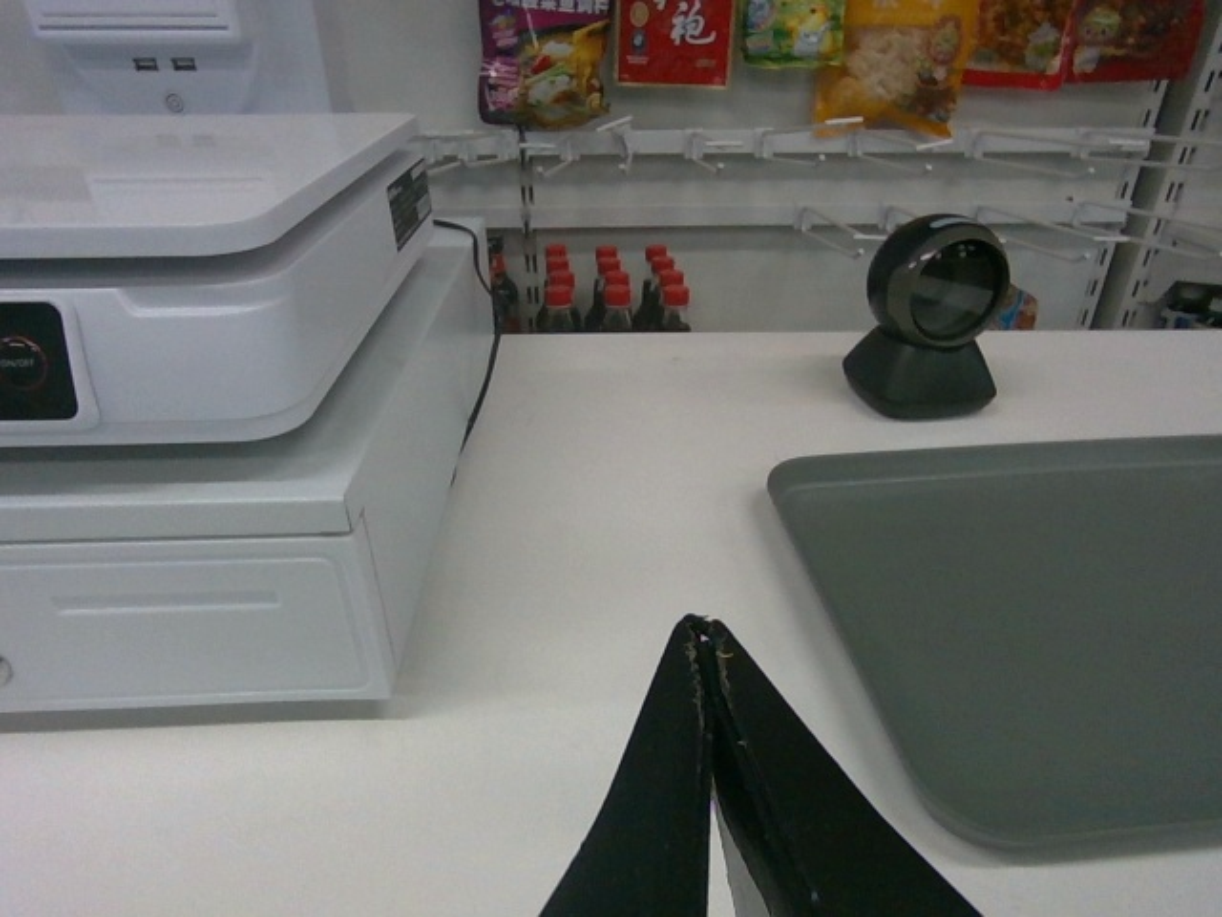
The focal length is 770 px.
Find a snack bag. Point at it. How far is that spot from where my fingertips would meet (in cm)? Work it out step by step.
Where the fingertips would meet: at (692, 646), depth ≈ 10.0 cm
Snack bag: at (905, 46), depth ≈ 97.1 cm
Ahead = object depth − fingertip depth = 97.1 − 10.0 = 87.1 cm
Right of the fingertips ≈ 34.7 cm
Down from the fingertips ≈ -56.2 cm
Straight-line distance = √(ahead² + right² + down²) = √(87.1² + 34.7² + (-56.2)²) = 109.3 cm
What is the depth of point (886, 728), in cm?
29.5
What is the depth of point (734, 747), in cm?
7.7
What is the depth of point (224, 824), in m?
0.270
